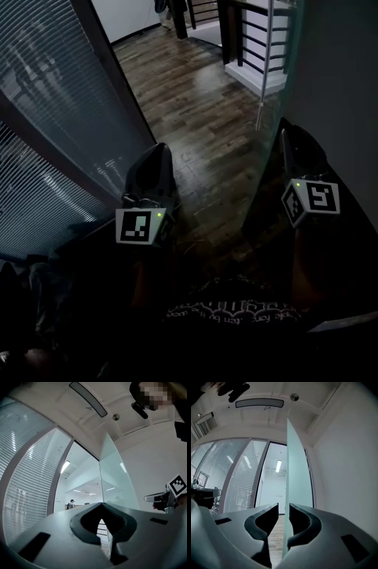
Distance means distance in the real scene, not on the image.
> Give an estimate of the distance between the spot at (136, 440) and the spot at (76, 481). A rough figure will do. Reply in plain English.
distance from the spot at (136, 440) to the spot at (76, 481) is roughly 3.1 m
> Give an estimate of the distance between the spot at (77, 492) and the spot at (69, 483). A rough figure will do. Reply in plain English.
distance from the spot at (77, 492) to the spot at (69, 483) is roughly 0.8 m
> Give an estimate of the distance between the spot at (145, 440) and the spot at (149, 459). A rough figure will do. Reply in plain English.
distance from the spot at (145, 440) to the spot at (149, 459) is roughly 0.7 m
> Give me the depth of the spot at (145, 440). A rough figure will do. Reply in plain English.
The camera sees the spot at (145, 440) at a depth of 1.0 m.
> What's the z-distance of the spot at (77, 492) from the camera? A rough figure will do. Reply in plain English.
The distance between the lens and the spot at (77, 492) is 3.1 m.
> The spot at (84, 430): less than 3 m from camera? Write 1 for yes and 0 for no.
1
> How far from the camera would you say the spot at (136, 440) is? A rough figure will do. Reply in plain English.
Measured from the camera, the spot at (136, 440) is 1.3 m away.
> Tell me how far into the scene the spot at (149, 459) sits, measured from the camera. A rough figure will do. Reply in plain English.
Along the camera's viewing axis, the spot at (149, 459) is 0.8 m out.
